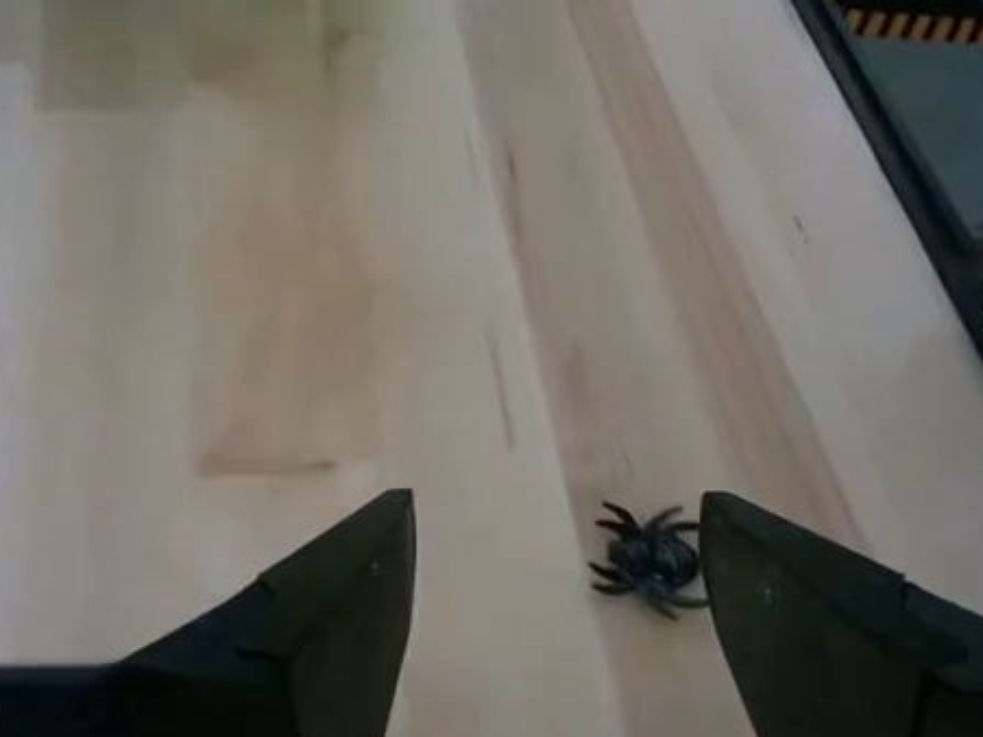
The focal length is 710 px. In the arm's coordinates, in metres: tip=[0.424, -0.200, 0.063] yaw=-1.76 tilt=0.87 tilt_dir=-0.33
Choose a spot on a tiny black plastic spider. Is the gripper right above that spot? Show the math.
Tiny black plastic spider: at (652, 557)
Where the gripper would land: (496, 611)
Offset right in the picture ~ 0.038 m
Offset up in the picture ~ 0.013 m
Picture right, in the arm's axes = (cos(yaw), sin(yaw)) = (cos(-1.76), sin(-1.76)) = (-0.188, -0.982)
Picture up, in the arm's axes = (-sin(yaw), cos(yaw)) = (0.982, -0.188)
Move = offset right * picture right + offset up * picture up = 0.038 * (-0.188, -0.982) + 0.013 * (0.982, -0.188) = (0.006, -0.040) m
New position = tip + move = (0.424, -0.200) + (0.006, -0.040) = (0.430, -0.240) m
Distance to move = sqrt(0.006**2 + (-0.040)**2) = 0.040 m
Lined up (within 0.02 m)? 0.040 >= 0.02, so no
